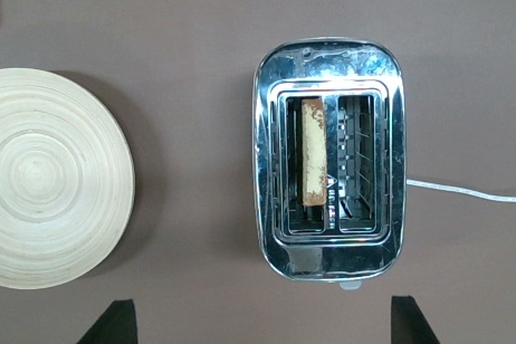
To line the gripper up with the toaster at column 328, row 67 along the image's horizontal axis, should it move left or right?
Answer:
right
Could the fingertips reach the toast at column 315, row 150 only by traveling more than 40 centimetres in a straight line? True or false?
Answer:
false
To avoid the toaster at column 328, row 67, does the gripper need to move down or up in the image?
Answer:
down
